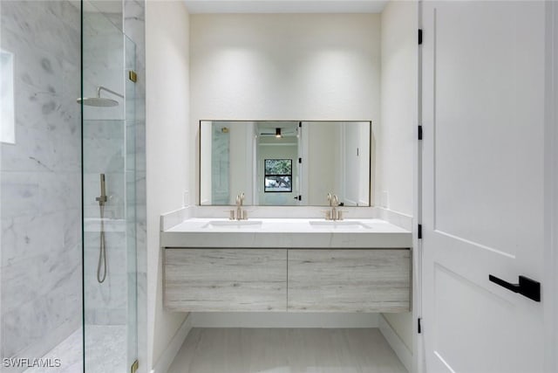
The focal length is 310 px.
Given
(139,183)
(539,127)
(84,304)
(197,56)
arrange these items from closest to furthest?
(539,127) → (84,304) → (139,183) → (197,56)

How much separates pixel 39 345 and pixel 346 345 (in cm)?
202

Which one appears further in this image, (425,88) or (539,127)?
(425,88)

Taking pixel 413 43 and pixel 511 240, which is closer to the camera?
pixel 511 240

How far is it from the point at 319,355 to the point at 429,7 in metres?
2.24

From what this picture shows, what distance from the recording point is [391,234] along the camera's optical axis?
6.18 feet

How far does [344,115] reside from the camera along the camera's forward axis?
2.58m

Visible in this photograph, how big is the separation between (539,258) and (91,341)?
1707 millimetres

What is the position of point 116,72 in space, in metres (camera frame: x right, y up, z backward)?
(-0.78, 0.54, -1.49)

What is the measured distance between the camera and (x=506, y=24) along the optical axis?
1120 mm

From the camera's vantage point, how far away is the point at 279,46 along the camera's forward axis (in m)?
2.55

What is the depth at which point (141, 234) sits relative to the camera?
1.68 meters

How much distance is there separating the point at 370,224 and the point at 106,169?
171cm

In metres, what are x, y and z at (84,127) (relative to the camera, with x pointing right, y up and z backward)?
(-0.79, 0.24, -1.26)

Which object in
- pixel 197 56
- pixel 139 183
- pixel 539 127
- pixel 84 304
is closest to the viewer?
pixel 539 127

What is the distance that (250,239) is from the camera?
1.90 m

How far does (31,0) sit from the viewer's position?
6.24ft

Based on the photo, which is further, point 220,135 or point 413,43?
point 220,135

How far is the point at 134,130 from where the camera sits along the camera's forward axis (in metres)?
1.65

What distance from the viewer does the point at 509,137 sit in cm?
111

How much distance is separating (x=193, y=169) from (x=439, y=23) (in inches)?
77.1

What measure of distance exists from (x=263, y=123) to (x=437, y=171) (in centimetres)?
144

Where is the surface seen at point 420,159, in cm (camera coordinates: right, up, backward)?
(81, 15, -178)
